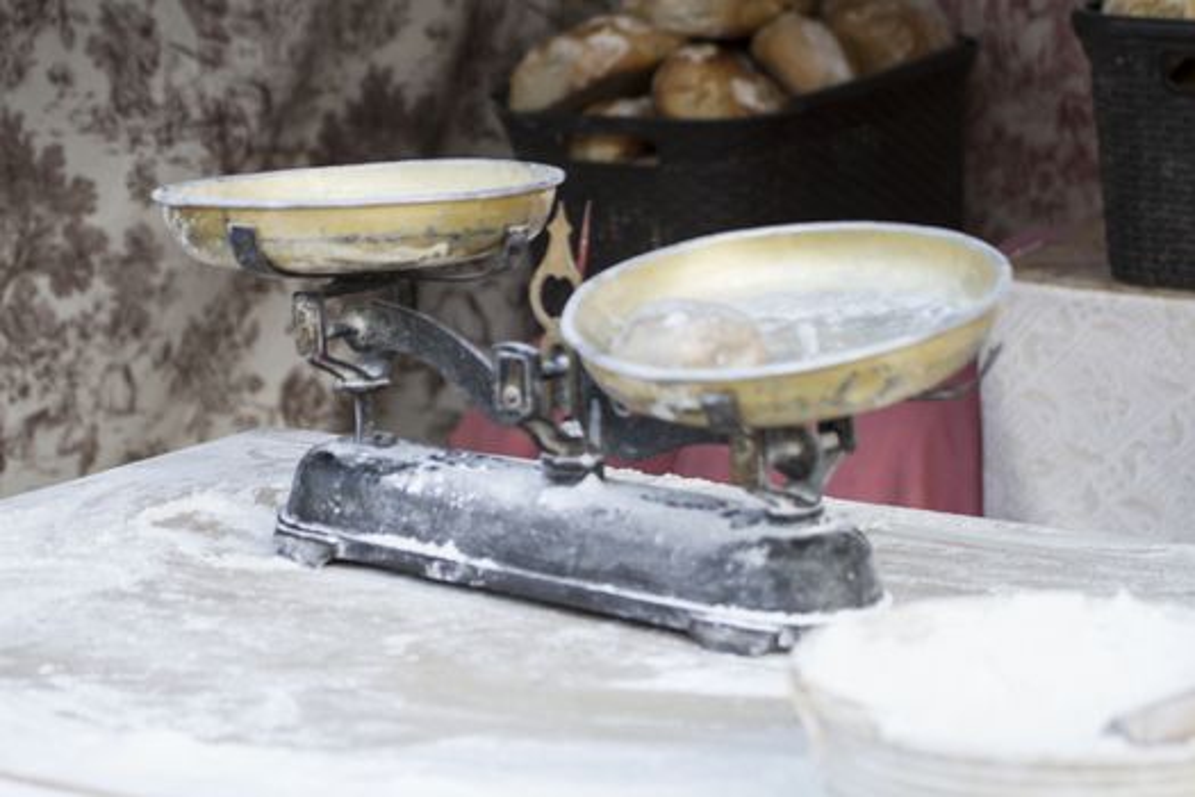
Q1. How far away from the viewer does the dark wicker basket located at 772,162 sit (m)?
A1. 3.41 m.

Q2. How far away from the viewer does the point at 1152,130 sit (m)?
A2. 3.08 m.

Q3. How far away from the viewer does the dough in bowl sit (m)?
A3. 2.21 m.

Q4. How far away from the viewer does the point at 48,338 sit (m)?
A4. 3.41 m.

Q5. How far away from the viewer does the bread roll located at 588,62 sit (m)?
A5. 3.51 m.

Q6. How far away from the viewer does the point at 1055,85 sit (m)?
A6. 3.73 m.

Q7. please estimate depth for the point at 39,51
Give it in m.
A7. 3.34 m.

